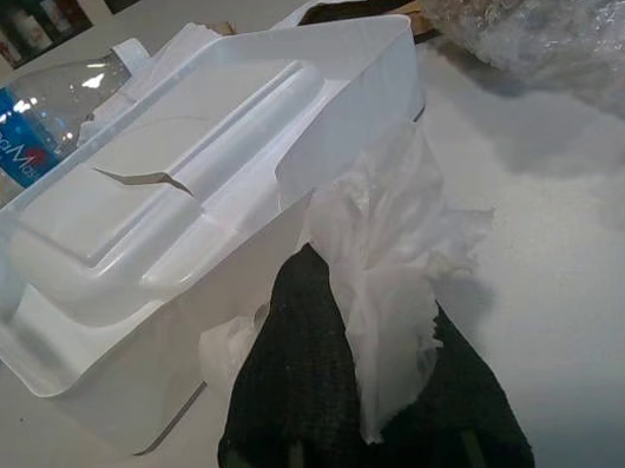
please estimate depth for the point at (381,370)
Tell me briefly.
That's 6.2 cm.
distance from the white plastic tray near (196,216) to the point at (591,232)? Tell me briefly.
Close to 9.9 cm.
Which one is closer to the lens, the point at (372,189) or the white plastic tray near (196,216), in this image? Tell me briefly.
The point at (372,189), by the look of it.
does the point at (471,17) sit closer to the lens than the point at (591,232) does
no
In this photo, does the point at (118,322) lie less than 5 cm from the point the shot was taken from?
no
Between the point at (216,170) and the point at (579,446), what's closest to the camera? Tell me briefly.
Closer: the point at (579,446)
